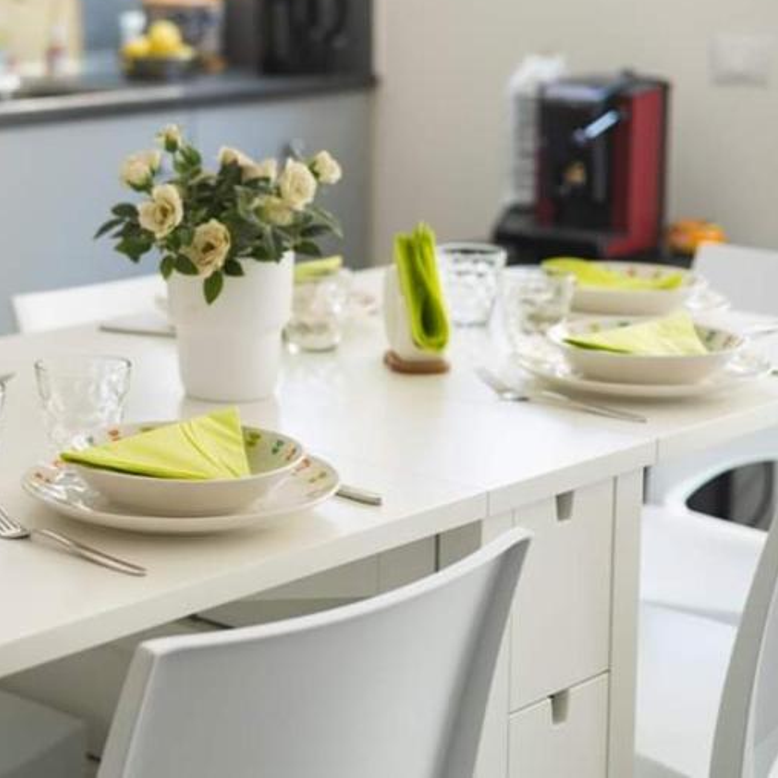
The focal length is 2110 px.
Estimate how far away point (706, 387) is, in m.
2.430
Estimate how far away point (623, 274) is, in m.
2.883
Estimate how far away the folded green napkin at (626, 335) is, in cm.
248.4
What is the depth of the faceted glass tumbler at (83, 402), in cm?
213.7
